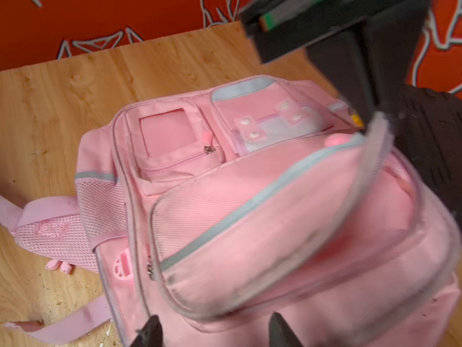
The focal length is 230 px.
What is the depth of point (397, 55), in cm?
10.0
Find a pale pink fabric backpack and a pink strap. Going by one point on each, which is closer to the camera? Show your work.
Pale pink fabric backpack: pixel (237, 214), depth ≈ 17.0 cm
Pink strap: pixel (73, 326), depth ≈ 24.2 cm
Compare the depths: 17.0 < 24.2
Answer: pale pink fabric backpack
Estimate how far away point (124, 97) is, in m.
0.422
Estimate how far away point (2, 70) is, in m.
0.463
